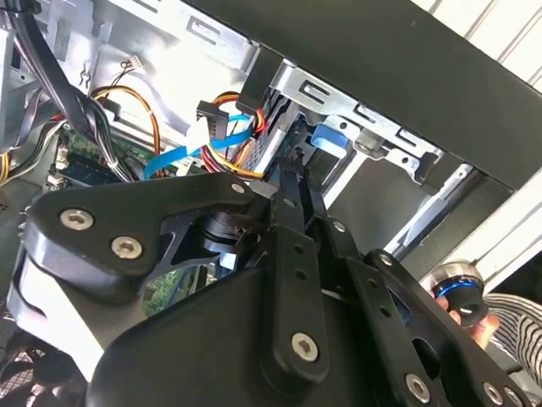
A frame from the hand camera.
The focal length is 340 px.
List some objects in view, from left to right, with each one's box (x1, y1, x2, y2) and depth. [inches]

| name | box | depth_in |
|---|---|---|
| black cable bundle | [10, 124, 54, 178] | 12.1 |
| green circuit board | [60, 129, 154, 164] | 12.0 |
| white wire connector | [129, 55, 144, 71] | 10.9 |
| green circuit board | [143, 269, 193, 316] | 16.0 |
| black power connector | [196, 101, 230, 140] | 6.3 |

